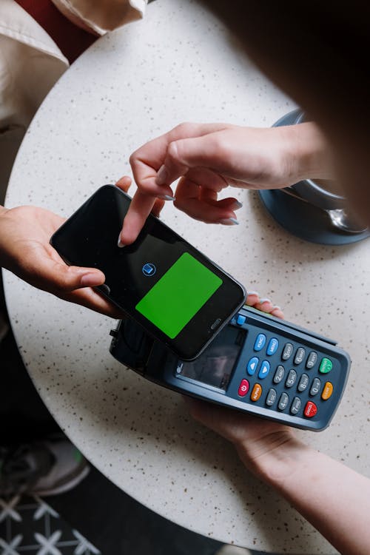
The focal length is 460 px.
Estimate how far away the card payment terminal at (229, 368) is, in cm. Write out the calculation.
Edges: (118, 323), (344, 391)
True span ≈ 24.9 cm
Apparent span = √((344 − 118)² + (391 − 323)²) = 236 px
Distance = focal length × true span ÷ apparent span = 460 × 24.9 ÷ 236 = 48.5 cm
